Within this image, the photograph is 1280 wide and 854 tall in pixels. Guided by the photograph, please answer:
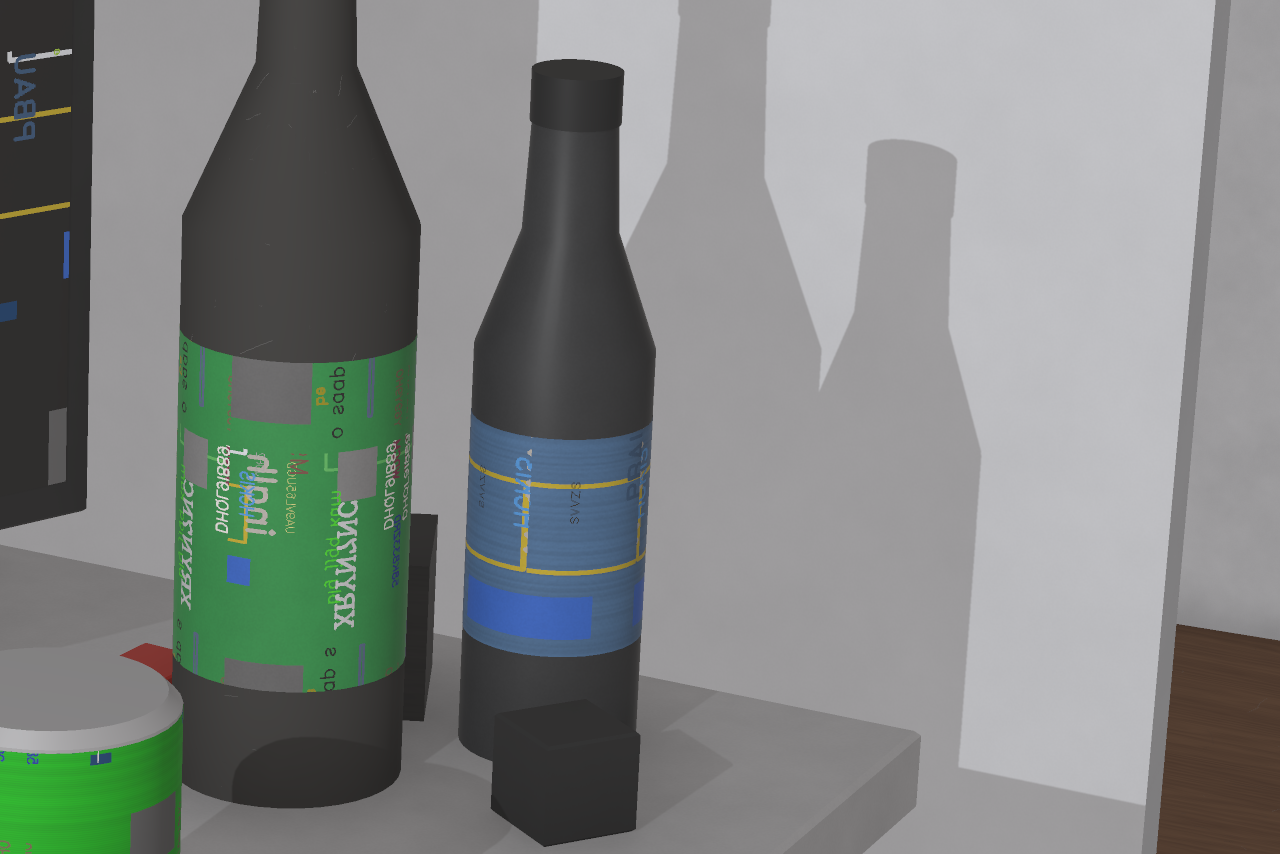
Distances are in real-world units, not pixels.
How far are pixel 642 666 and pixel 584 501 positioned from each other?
0.40 metres

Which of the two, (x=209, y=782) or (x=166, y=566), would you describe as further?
(x=166, y=566)

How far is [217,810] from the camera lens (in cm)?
154.0

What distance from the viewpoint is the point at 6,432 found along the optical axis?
1.51 m

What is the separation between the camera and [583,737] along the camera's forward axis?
1.52 metres

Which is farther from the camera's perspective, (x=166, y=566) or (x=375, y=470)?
(x=166, y=566)

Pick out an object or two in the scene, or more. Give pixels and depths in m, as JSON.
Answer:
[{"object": "bottle", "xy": [559, 431], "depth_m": 1.553}]

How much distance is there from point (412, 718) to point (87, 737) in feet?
1.10

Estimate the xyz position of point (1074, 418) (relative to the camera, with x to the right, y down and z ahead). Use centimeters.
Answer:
(16.8, -0.3, 184.8)

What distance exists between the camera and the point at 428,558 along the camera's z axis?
1617 mm

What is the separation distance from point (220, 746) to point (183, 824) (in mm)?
31

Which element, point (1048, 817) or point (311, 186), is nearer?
point (311, 186)

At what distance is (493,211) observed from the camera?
1.93m

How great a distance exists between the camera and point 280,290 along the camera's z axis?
1493 millimetres

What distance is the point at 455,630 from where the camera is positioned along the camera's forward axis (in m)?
1.99

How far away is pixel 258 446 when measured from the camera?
4.951 feet

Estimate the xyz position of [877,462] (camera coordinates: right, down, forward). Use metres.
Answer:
(0.094, 0.014, 1.888)

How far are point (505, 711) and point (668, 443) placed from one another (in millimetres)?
355
